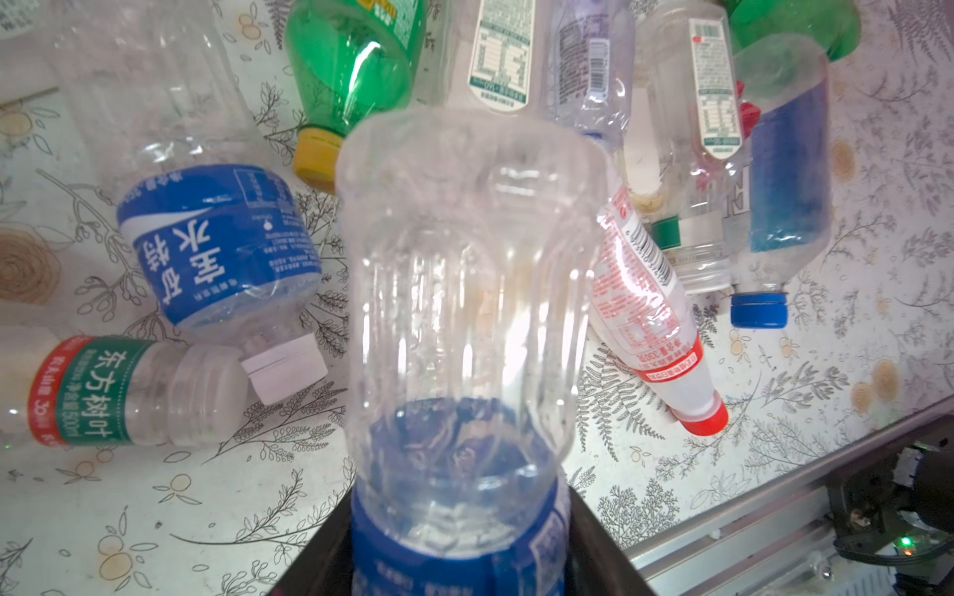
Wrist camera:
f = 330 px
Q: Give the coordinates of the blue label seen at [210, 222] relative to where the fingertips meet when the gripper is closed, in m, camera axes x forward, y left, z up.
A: (0.029, 0.093, 0.083)
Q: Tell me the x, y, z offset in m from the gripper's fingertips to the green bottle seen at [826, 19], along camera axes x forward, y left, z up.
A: (0.143, -0.257, 0.245)
